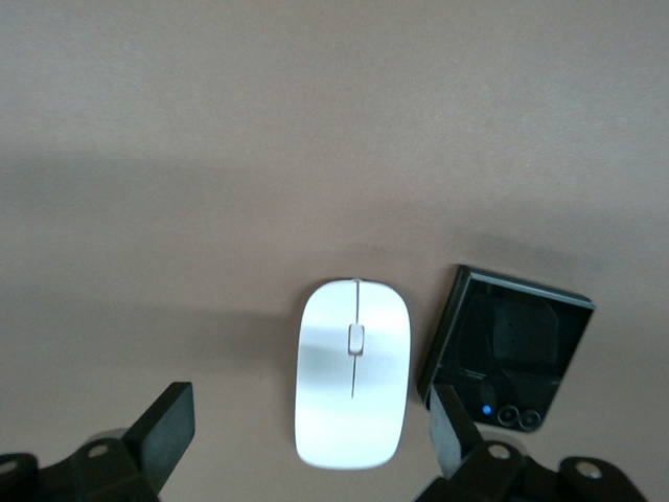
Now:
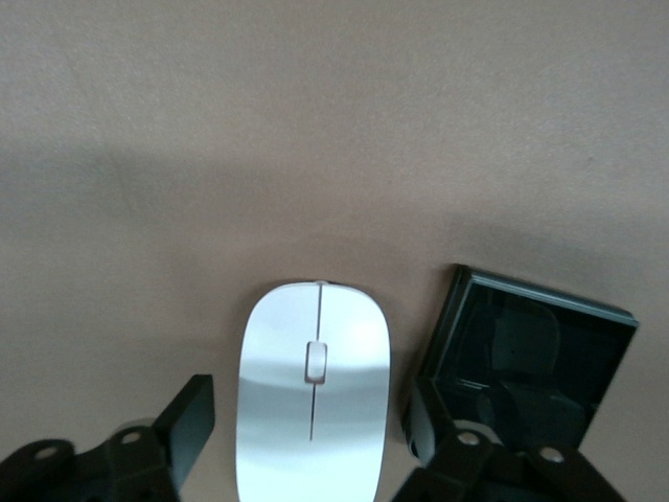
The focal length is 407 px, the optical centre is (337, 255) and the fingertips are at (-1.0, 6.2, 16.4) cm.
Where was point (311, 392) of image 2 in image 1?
[353, 361]
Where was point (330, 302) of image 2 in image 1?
[366, 295]
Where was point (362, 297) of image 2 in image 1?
[389, 291]
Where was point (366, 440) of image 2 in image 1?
[393, 398]
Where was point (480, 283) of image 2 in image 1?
[476, 279]
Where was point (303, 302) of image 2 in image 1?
[345, 295]
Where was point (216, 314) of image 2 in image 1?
[279, 304]
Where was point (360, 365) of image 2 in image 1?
[388, 342]
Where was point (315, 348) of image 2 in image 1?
[355, 329]
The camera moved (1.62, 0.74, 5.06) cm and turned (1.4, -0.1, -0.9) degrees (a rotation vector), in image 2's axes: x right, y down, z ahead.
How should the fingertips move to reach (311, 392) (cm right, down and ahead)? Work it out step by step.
Same point in image 1: (353, 361)
Lens distortion: small
Without the rotation = (353, 361) rotated by (-1.4, 0.1, 0.9) degrees = (352, 372)
Shift in x = 352 - 311 = 41 px
Pixels from centre = 352 - 337 = 15 px
Depth = (focal length * move right - pixels from centre * move ahead) / shift = (407 * 1.62 - 15 * 5.06) / 41 = (659.34 - 75.9) / 41 = 583.44 / 41 = 14.2 cm
Right of the camera = (x - centre x) * depth / focal length = (311 - 337) * 14.2 / 407 = -0.9 cm
Down from the camera = (y - centre y) * depth / focal length = (392 - 255) * 14.2 / 407 = 4.8 cm
Offset = (right, down, depth) - fingertips = (-0.9, 4.8, 14.2) - (-1.0, 6.2, 16.4) = (0.1, -1.4, -2.2) cm
Between the fingers? maybe
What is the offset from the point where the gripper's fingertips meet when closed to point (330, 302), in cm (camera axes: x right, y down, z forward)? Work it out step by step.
Same point in image 1: (366, 295)
Lens distortion: small
Without the rotation = (366, 295) rotated by (-1.4, 0.1, 0.9) degrees = (366, 306)
Shift in x = 366 - 330 = 36 px
Pixels from centre = 366 - 337 = 29 px
Depth = (focal length * move right - pixels from centre * move ahead) / shift = (407 * 1.62 - 29 * 5.06) / 36 = (659.34 - 146.74) / 36 = 512.6 / 36 = 14.2 cm
Right of the camera = (x - centre x) * depth / focal length = (330 - 337) * 14.2 / 407 = -0.2 cm
Down from the camera = (y - centre y) * depth / focal length = (302 - 255) * 14.2 / 407 = 1.6 cm
Offset = (right, down, depth) - fingertips = (-0.2, 1.6, 14.2) - (-1.0, 6.2, 16.4) = (0.8, -4.6, -2.2) cm
Between the fingers? no
